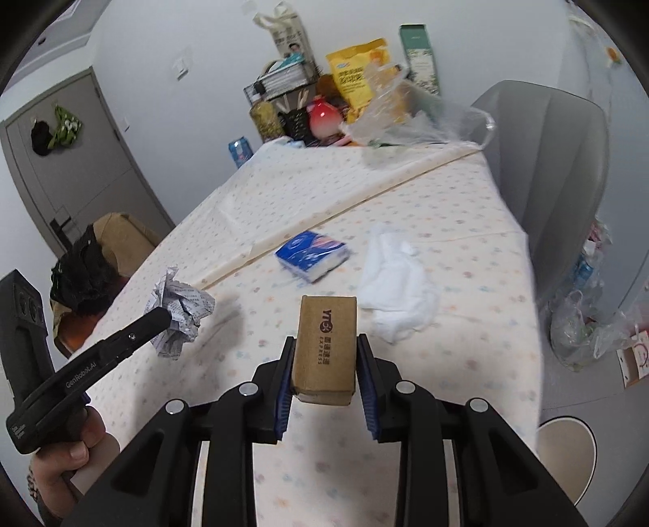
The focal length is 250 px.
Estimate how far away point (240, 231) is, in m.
0.393
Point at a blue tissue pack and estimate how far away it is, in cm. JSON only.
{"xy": [309, 255], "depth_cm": 25.0}
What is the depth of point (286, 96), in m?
0.703
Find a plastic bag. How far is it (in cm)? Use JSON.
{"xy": [390, 121], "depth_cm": 32.6}
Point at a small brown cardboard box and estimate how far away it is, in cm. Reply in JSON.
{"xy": [325, 348], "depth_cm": 10.2}
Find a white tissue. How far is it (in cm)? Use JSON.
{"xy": [395, 286], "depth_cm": 18.9}
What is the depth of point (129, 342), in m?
0.130
